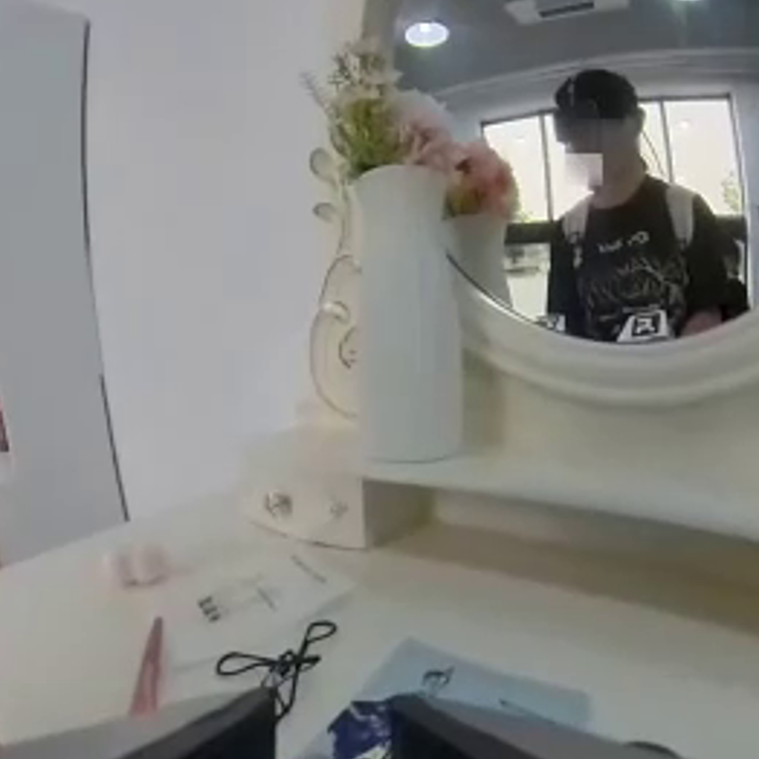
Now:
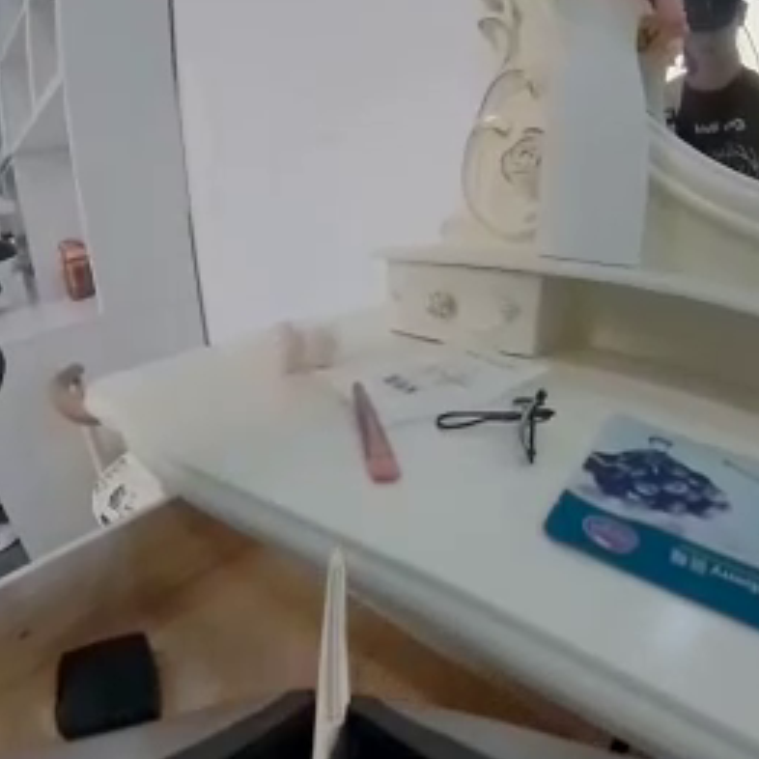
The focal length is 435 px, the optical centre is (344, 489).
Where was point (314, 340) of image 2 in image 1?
[141, 557]
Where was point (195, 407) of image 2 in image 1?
[29, 631]
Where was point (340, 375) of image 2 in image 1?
[161, 595]
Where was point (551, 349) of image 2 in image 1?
[386, 537]
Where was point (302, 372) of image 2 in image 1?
[134, 588]
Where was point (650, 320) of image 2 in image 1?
[492, 494]
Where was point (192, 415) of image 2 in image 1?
[22, 643]
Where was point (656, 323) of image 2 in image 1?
[498, 496]
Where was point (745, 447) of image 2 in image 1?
[552, 661]
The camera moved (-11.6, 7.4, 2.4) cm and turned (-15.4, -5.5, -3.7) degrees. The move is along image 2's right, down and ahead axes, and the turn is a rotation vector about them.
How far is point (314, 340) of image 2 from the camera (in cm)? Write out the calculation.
In image 1: (141, 557)
Lens distortion: too large to triangulate
Depth ≈ 34.9 cm
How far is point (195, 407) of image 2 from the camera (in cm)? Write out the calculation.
In image 1: (29, 631)
Lens distortion: too large to triangulate
Depth ≈ 31.5 cm
